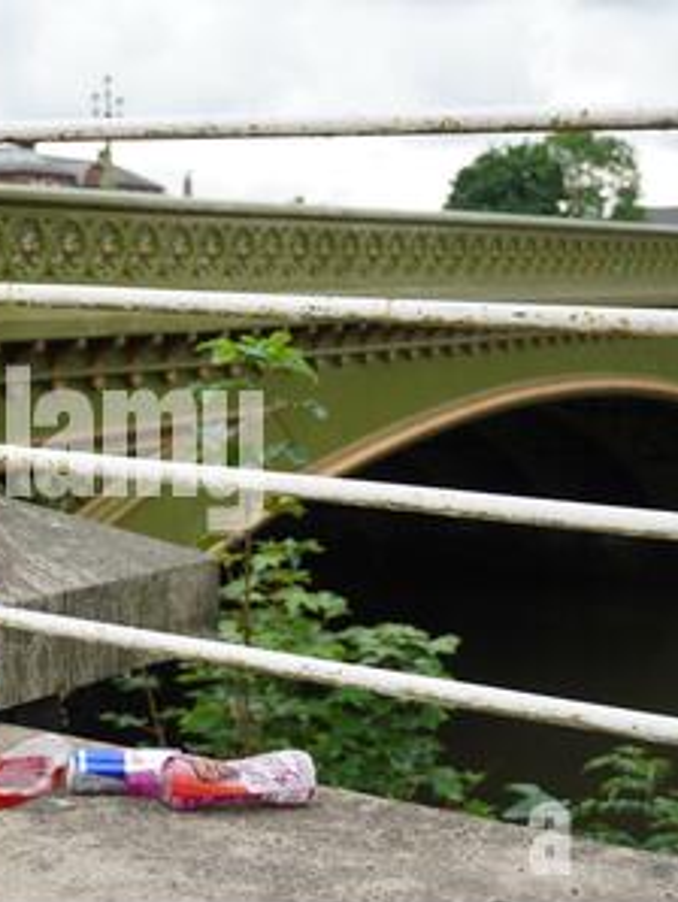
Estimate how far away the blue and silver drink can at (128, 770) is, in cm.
265.6
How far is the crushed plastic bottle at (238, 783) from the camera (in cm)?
258.8
